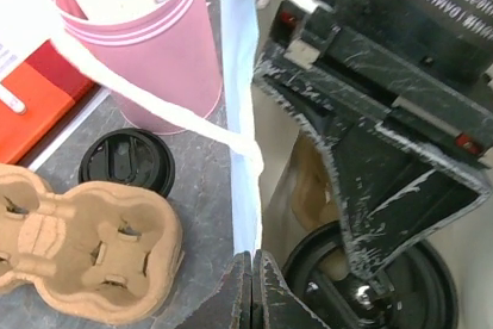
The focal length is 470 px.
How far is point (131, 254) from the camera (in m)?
0.396
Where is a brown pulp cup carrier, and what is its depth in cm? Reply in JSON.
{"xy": [97, 246], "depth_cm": 39.7}
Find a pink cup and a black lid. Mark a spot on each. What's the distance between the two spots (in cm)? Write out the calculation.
Pink cup: at (162, 51), depth ≈ 34.1 cm
Black lid: at (130, 156), depth ≈ 42.7 cm
Offset across the image ≈ 8.3 cm
Depth offset = 42.7 - 34.1 = 8.6 cm
Distance = sqrt(offset across the image^2 + depth offset^2) = sqrt(8.3^2 + 8.6^2) = 12.0 cm
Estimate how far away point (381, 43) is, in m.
0.149
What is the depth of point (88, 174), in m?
0.424
